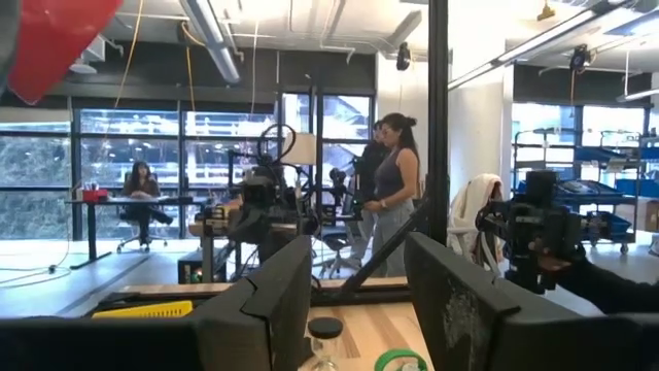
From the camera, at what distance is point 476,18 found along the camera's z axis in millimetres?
3605

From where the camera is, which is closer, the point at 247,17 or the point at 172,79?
the point at 247,17

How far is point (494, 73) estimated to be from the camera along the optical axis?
156.16 inches

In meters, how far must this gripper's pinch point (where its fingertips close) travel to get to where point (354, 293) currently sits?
0.69

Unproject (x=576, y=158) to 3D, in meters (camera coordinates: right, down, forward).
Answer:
(3.047, -0.382, 4.117)

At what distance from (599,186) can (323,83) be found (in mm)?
3736

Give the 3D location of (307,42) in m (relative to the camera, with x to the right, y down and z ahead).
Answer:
(-0.304, -1.820, 4.149)

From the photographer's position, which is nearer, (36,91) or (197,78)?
(36,91)

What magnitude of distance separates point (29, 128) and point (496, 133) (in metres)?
5.96

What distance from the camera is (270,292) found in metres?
0.07

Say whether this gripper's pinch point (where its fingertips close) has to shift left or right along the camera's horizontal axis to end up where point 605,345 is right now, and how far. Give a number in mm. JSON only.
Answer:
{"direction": "right", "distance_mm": 21}

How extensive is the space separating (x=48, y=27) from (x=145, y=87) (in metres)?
4.91

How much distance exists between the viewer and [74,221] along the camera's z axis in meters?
4.40

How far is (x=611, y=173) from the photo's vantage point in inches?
161.43

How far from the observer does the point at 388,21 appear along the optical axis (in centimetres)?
366.9

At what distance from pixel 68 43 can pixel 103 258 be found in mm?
5030

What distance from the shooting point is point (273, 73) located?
449.8cm

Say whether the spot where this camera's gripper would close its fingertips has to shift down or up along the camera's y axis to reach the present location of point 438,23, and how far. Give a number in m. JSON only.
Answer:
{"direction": "up", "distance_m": 0.396}

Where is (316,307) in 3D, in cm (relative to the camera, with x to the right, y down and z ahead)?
(-3.3, 26.0, 73.0)

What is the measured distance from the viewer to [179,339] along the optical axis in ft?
0.11

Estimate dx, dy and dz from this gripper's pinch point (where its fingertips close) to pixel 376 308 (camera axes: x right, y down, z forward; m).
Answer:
(0.087, 0.242, 0.616)

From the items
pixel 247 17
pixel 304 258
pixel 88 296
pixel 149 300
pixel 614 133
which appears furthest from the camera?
pixel 614 133

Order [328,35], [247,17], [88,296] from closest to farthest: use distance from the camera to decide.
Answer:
[88,296] → [247,17] → [328,35]

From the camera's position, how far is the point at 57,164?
14.347 ft

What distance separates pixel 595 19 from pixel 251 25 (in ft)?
11.03

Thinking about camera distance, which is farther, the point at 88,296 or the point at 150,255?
the point at 150,255

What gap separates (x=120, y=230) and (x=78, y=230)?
1.694 ft
